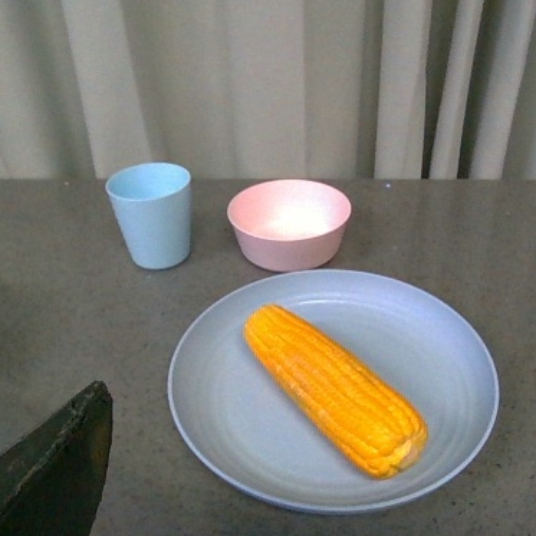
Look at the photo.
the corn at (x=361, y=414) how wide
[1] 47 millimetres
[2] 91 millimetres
[1]
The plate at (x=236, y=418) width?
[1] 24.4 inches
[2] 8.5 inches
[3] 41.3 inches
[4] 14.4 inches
[2]
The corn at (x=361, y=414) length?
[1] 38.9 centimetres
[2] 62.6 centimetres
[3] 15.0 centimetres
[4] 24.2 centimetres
[3]
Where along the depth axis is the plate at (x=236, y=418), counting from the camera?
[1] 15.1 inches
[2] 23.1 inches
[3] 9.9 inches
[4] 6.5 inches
[1]
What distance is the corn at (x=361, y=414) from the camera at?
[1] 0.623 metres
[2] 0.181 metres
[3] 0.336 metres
[3]
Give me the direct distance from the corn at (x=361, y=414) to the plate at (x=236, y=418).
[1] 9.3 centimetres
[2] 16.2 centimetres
[1]
